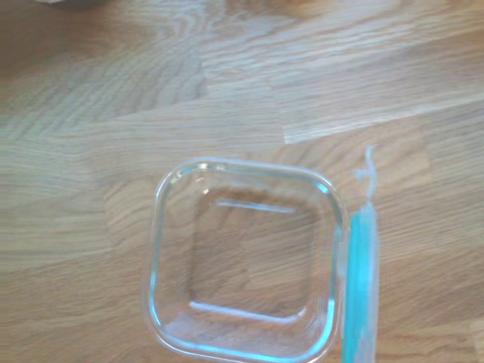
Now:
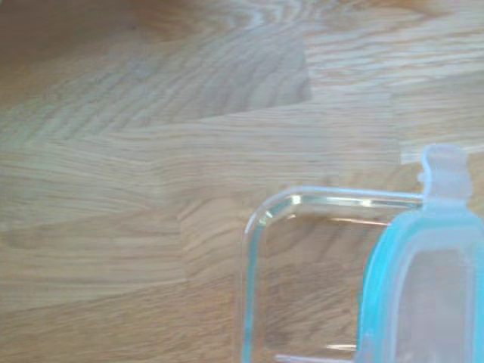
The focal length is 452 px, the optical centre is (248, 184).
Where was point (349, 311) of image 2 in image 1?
[246, 270]
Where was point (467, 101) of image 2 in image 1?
[338, 87]
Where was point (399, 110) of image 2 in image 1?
[281, 99]
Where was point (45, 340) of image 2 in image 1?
[4, 301]
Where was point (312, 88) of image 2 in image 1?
[208, 86]
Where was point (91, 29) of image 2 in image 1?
[33, 54]
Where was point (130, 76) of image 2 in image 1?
[63, 87]
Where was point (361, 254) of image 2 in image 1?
[255, 221]
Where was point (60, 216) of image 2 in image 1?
[13, 201]
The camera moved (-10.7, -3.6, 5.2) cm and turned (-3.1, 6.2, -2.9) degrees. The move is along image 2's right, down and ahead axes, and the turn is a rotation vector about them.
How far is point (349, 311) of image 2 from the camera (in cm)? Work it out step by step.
Match in image 1: (246, 270)
Lens distortion: small
Without the rotation = (246, 270) rotated by (3.1, -6.2, 2.9) degrees = (193, 244)
Shift in x = 193 - 349 = -156 px
Pixels from centre = 193 - 248 = -55 px
Depth = (focal length * move right - pixels from centre * move ahead) / shift = (452 * (-10.7) - (-55) * 5.2) / (-156) = (-4836.4 - (-286)) / (-156) = -4550.4 / (-156) = 29.2 cm
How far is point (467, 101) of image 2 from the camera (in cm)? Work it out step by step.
Match in image 1: (338, 87)
Lens distortion: small
Without the rotation = (338, 87) rotated by (3.1, -6.2, 2.9) degrees = (294, 66)
Shift in x = 294 - 467 = -173 px
Pixels from centre = 294 - 248 = 46 px
Depth = (focal length * move right - pixels from centre * move ahead) / shift = (452 * (-10.7) - 46 * 5.2) / (-173) = (-4836.4 - 239.2) / (-173) = -5075.6 / (-173) = 29.3 cm
